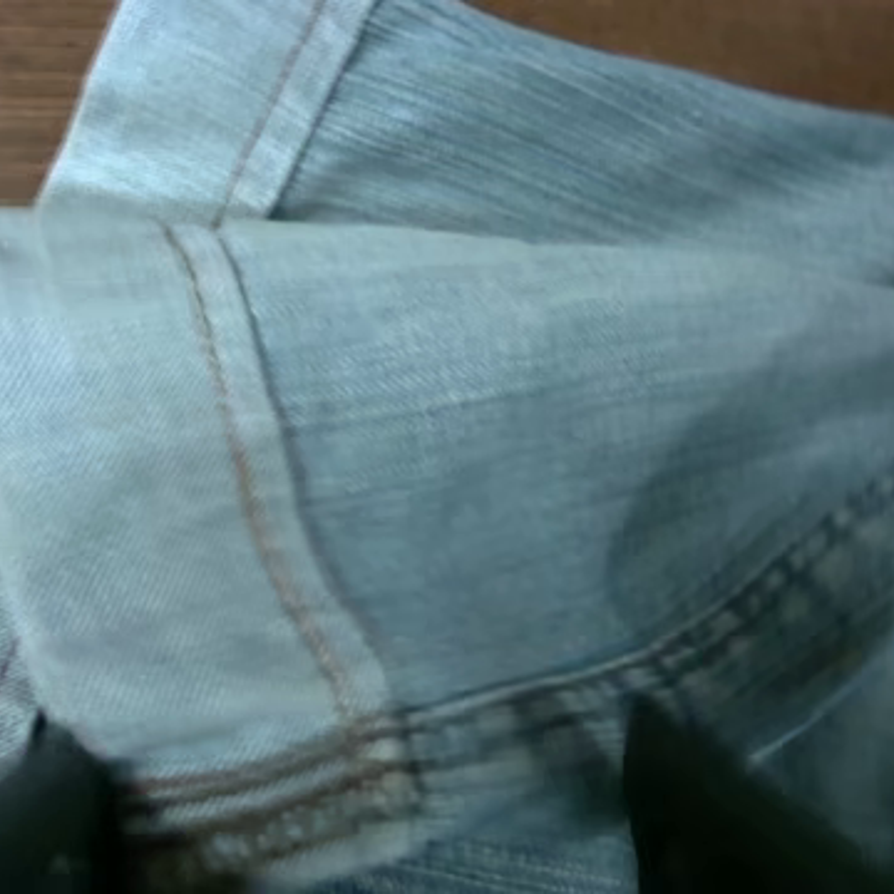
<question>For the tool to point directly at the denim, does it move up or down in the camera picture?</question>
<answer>up</answer>
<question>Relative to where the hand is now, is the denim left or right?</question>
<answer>right</answer>
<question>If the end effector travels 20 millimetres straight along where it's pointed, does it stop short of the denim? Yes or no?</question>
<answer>yes</answer>
